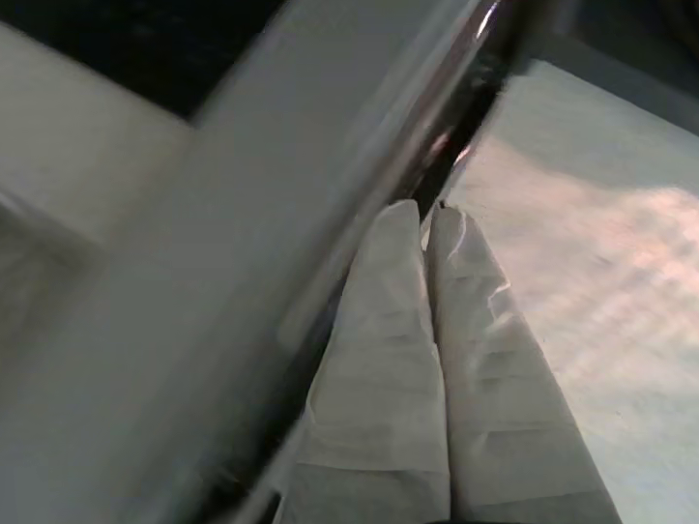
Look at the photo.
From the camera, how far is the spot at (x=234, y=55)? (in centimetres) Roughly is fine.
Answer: 44
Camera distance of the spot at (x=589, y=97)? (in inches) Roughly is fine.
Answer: 17
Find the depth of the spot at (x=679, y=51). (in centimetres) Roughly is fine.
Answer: 40
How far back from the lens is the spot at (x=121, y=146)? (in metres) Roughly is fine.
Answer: 0.42
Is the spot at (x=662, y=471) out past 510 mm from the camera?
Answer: No
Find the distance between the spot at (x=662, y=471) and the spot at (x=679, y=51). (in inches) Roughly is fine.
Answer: 10
